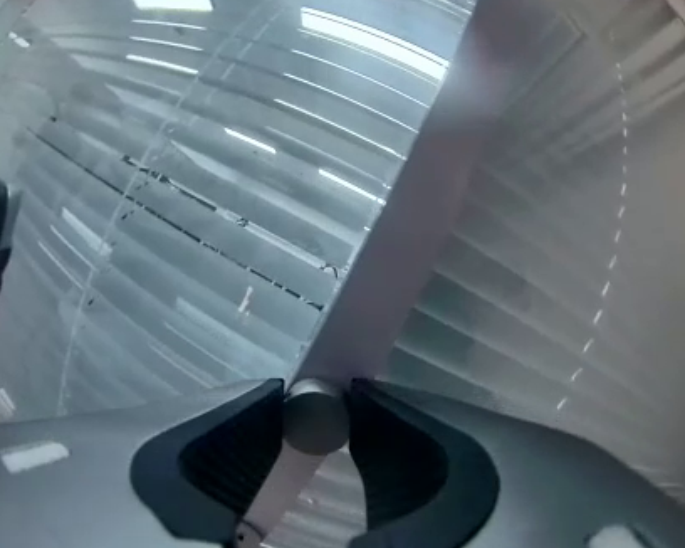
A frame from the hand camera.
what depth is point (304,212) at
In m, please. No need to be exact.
0.14 m
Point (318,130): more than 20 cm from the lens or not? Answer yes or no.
No
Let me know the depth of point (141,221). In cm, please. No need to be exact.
14 cm
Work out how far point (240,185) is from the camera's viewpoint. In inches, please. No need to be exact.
6 in
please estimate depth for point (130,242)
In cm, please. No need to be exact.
14 cm
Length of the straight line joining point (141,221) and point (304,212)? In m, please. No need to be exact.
0.11 m
